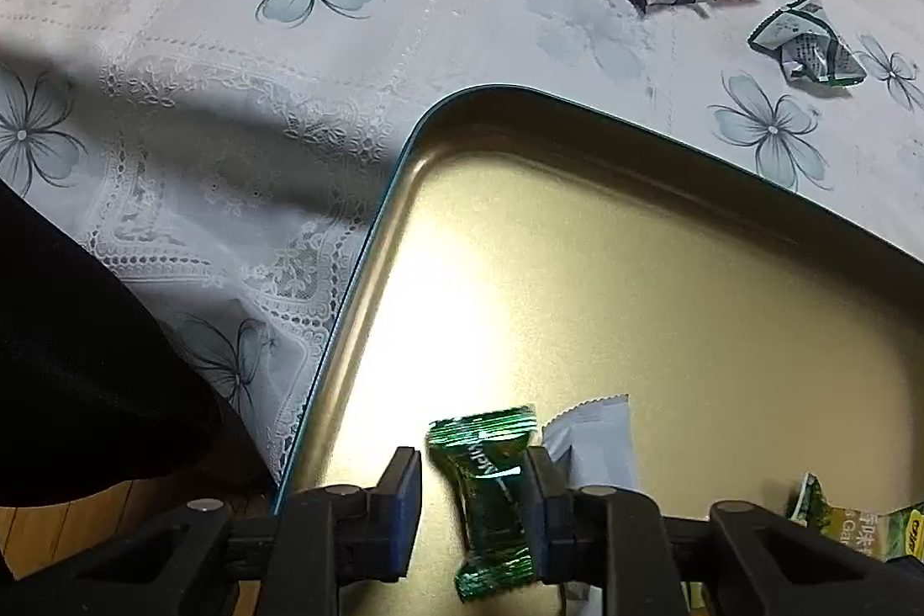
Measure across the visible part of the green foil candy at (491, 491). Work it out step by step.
True span ~ 5.5 cm
Edge pixels: (477, 414), (510, 589)
Span in pixels = sqrt((510 - 477)**2 + (589 - 414)**2) = 178 px
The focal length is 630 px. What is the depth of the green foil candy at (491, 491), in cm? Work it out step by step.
Depth = focal length * true span / span in pixels = 630 * 5.5 / 178 = 19.5 cm
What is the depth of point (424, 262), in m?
0.22
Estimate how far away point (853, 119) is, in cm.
32.3
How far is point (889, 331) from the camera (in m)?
0.26
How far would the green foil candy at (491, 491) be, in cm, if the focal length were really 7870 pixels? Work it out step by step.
Depth = focal length * true span / span in pixels = 7870 * 5.5 / 178 = 243.2 cm
